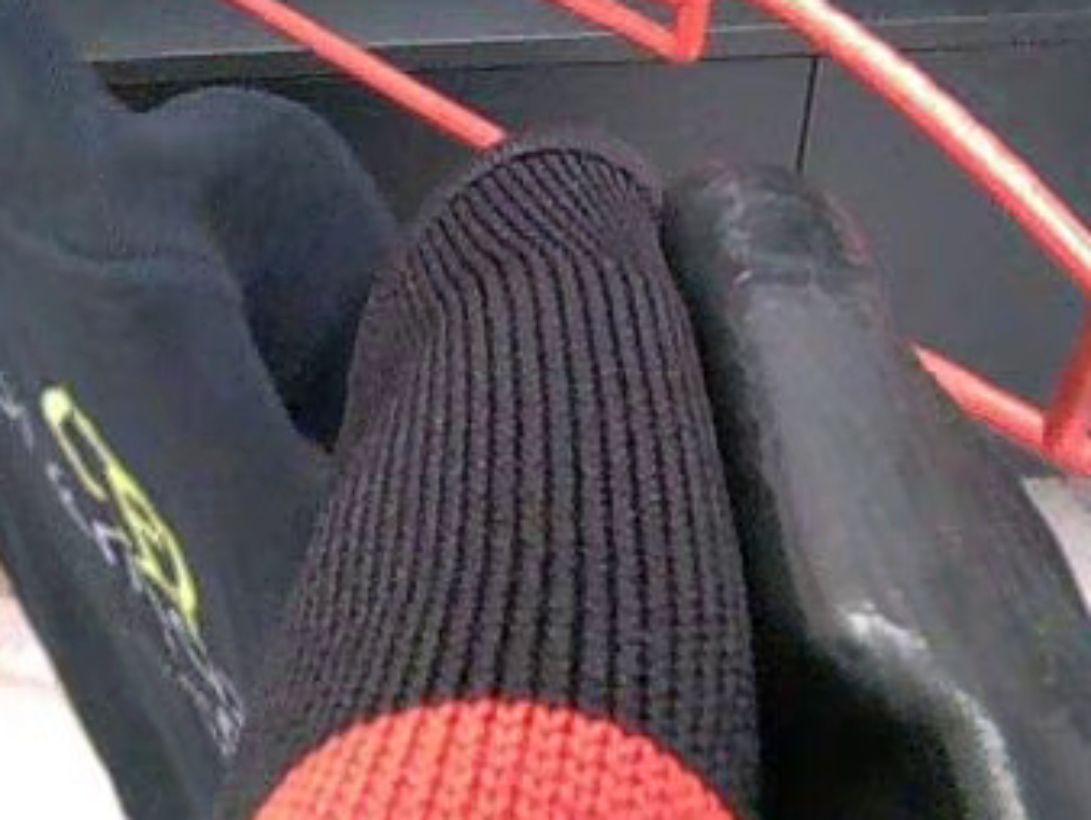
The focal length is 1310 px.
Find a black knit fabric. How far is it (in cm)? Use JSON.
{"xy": [524, 543], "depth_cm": 5.9}
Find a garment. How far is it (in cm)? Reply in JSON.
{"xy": [489, 818], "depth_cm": 5.7}
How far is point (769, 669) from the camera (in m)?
0.062
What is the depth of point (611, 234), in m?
0.076
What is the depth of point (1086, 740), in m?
0.065
